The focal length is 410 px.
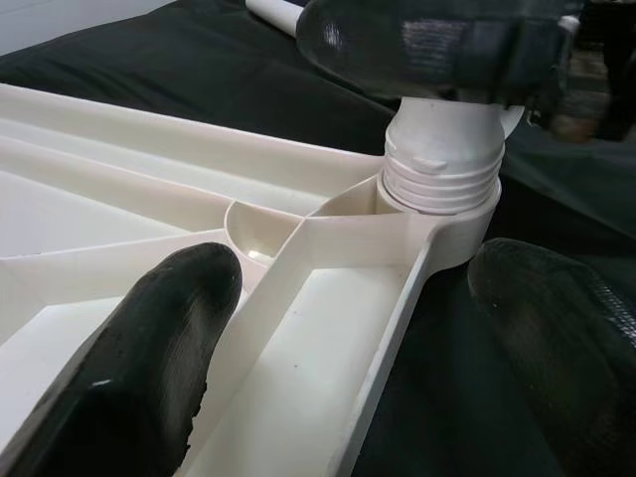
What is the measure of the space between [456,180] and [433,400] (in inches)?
3.33

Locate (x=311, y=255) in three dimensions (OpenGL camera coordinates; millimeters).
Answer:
(-5, -9, -185)

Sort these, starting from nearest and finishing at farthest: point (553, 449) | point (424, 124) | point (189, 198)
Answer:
point (553, 449) → point (424, 124) → point (189, 198)

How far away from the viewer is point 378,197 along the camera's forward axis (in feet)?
0.60

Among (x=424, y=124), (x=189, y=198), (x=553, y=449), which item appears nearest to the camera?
(x=553, y=449)

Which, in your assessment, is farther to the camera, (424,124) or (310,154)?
(310,154)

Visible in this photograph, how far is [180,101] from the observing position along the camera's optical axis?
1.102 feet

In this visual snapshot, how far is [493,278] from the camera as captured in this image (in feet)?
0.30

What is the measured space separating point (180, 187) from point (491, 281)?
6.60 inches

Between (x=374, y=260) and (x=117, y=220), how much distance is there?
150mm

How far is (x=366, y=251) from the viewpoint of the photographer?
0.597 feet

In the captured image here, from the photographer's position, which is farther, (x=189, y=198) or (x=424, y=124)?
(x=189, y=198)

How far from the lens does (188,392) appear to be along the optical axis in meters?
0.07

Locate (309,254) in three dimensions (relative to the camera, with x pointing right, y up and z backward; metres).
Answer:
(-0.005, -0.008, -0.184)

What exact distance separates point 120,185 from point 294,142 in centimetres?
10.3

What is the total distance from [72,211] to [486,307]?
0.24 metres

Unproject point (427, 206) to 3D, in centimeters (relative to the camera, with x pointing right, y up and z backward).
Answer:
(4.4, 1.3, -16.6)

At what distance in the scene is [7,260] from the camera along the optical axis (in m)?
0.18

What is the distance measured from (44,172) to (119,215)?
7.2 cm

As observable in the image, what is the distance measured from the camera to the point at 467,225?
0.17 m

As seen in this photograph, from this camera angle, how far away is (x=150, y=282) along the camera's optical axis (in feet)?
0.24

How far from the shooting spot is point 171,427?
0.213 feet

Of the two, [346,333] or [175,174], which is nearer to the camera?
[346,333]
